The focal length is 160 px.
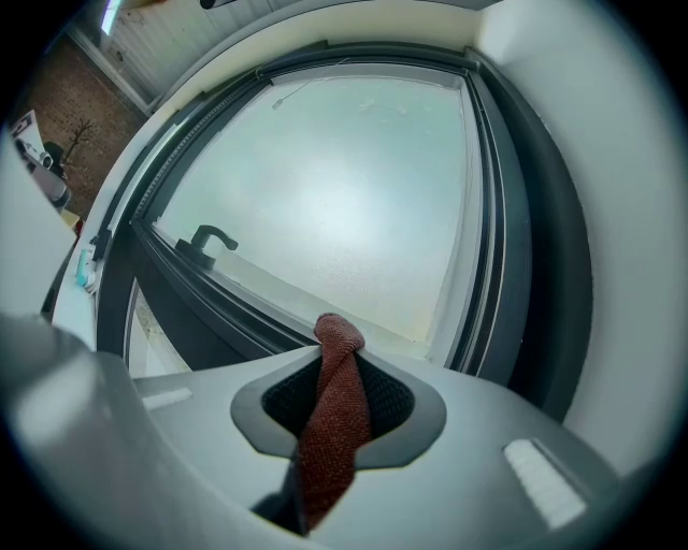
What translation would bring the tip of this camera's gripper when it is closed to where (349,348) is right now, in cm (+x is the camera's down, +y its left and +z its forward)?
(-0.6, -1.1, -1.6)

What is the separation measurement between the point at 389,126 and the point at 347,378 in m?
0.403

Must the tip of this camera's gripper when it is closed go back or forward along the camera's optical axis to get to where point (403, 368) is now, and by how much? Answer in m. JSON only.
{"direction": "back", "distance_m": 0.039}

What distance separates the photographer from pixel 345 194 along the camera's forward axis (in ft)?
0.749

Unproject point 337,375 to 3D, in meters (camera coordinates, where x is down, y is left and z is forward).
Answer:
(0.061, 0.004, 0.083)

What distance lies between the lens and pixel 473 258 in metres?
0.137

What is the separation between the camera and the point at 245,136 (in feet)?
1.130

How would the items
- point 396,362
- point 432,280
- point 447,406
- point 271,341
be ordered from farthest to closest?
1. point 432,280
2. point 271,341
3. point 396,362
4. point 447,406

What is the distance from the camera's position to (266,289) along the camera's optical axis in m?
0.211

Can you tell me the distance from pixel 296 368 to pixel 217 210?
35.6 cm

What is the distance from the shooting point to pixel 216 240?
0.252 m

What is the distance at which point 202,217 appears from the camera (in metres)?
0.281

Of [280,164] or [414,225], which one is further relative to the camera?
[280,164]

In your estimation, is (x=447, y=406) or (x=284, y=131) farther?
(x=284, y=131)

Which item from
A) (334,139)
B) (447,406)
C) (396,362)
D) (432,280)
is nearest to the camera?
(447,406)

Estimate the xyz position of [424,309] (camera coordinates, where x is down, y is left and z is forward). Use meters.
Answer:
(0.047, -0.092, 0.173)

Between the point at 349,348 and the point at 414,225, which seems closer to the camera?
the point at 349,348

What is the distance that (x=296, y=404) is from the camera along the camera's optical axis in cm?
6.5

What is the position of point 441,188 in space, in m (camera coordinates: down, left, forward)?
(-0.121, -0.146, 0.207)

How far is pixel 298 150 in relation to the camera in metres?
0.274

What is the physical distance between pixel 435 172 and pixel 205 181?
0.532 m

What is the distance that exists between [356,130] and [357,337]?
364 mm

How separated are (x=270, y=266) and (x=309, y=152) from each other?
230 millimetres

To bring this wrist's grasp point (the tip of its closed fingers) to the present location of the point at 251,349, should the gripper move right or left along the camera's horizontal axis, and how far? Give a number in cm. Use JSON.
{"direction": "left", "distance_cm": 6.7}

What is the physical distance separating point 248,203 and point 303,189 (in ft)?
0.357

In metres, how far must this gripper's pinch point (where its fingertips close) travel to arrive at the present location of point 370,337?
0.082

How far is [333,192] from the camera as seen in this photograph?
23.3 cm
